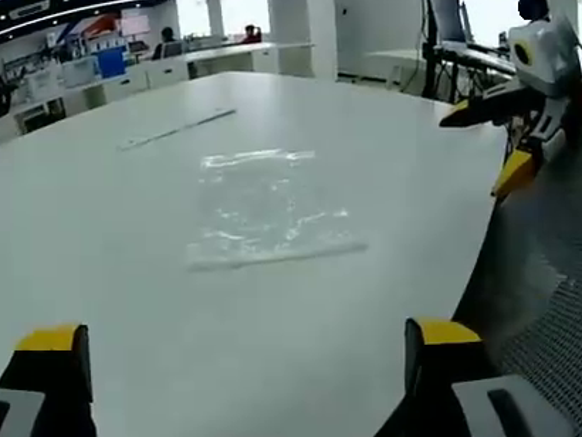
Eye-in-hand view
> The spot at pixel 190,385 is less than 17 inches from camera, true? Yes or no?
yes
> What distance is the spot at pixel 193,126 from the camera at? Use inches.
23.9 inches
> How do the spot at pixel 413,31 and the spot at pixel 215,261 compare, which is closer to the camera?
the spot at pixel 215,261
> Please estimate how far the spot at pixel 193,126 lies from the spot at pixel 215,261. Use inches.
17.1 inches
